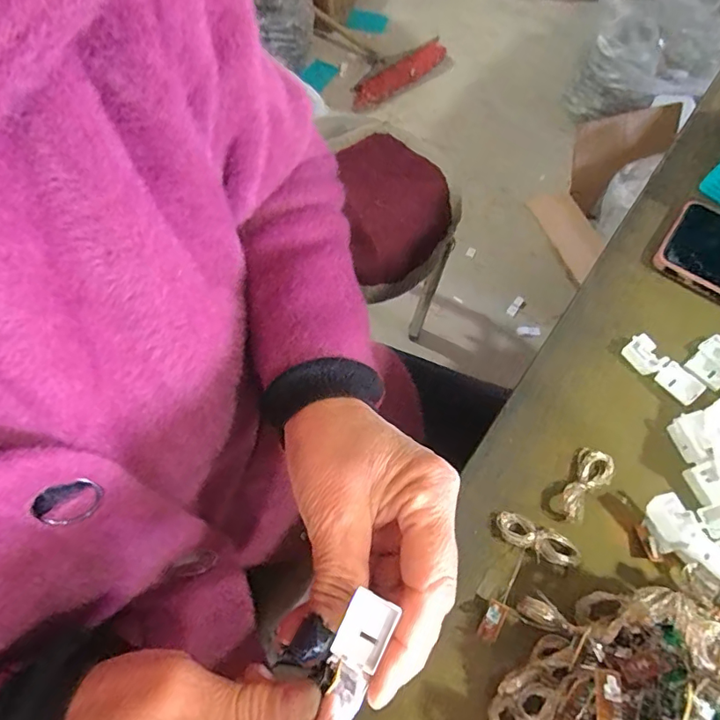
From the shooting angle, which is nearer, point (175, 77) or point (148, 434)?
point (175, 77)

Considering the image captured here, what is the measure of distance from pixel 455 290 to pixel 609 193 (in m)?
0.386

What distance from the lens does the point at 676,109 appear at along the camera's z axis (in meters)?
1.051

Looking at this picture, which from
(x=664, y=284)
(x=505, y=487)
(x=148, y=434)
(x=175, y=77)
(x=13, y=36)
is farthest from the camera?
(x=664, y=284)

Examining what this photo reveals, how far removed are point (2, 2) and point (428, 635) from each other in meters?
0.235

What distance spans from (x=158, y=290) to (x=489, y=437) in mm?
226

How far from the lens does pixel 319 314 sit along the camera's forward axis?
27.7 centimetres

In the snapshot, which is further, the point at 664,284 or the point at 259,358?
the point at 664,284

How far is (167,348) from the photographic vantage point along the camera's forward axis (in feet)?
0.762

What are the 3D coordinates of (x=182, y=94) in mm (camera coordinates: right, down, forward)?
(-65, -97, 183)

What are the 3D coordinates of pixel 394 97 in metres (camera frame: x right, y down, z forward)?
(0.099, -0.748, 1.415)

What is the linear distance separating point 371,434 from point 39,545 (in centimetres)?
16.5

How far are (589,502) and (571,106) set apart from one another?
145.7cm

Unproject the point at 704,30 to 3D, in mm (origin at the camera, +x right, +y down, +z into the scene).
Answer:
(868, -831, 1252)

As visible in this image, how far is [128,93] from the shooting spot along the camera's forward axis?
6.99 inches

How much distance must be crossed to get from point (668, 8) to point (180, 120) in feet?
5.197

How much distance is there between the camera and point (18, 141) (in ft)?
0.556

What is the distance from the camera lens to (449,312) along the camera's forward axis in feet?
3.895

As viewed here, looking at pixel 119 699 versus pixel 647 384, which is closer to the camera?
pixel 119 699

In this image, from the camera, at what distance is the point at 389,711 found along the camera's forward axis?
10.62 inches

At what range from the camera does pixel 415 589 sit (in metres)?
0.198

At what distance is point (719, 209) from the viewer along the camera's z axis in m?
0.413

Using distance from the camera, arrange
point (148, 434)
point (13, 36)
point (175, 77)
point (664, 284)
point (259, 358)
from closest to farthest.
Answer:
point (13, 36)
point (175, 77)
point (148, 434)
point (259, 358)
point (664, 284)
